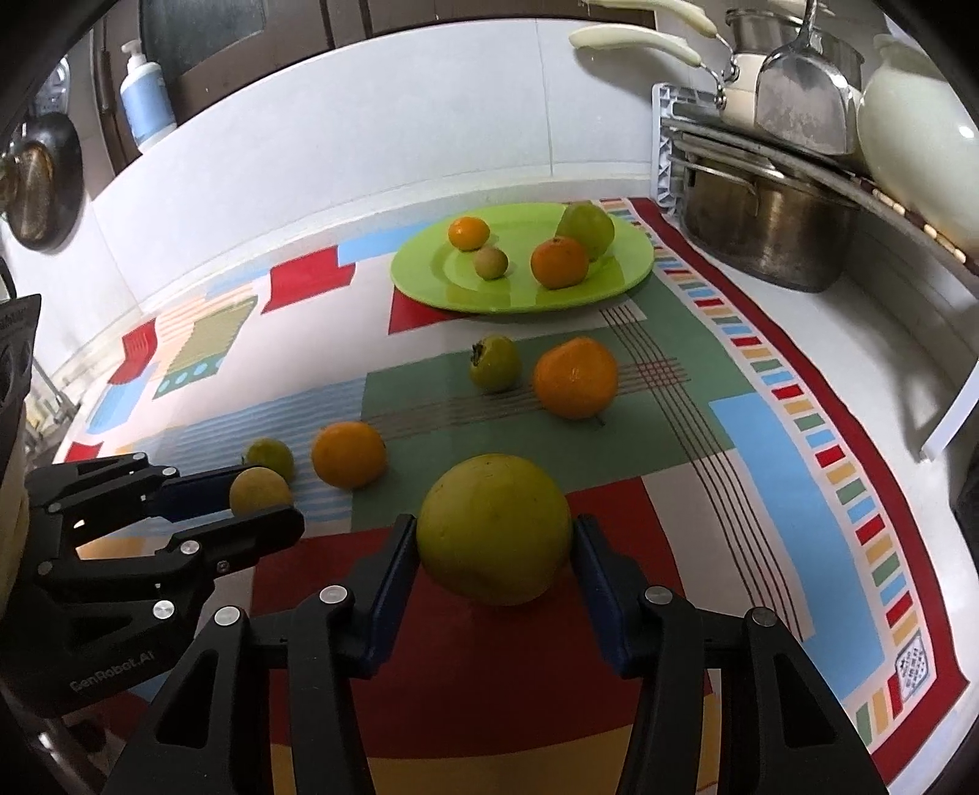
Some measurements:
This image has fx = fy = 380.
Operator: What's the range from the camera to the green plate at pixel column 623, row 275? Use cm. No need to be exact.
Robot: Seen from the camera, the green plate at pixel column 623, row 275 lies at a depth of 24cm.
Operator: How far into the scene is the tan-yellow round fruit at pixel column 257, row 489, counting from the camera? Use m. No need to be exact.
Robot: In this image, the depth of the tan-yellow round fruit at pixel column 257, row 489 is roughly 0.13m.
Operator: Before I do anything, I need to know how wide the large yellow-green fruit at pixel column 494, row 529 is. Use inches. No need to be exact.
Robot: The breadth of the large yellow-green fruit at pixel column 494, row 529 is about 2in.
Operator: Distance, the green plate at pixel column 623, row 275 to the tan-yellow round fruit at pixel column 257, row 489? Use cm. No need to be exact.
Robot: A straight line from the green plate at pixel column 623, row 275 to the tan-yellow round fruit at pixel column 257, row 489 would be 26cm long.
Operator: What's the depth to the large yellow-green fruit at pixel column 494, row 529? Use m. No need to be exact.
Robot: The z-distance from the camera to the large yellow-green fruit at pixel column 494, row 529 is 0.10m.
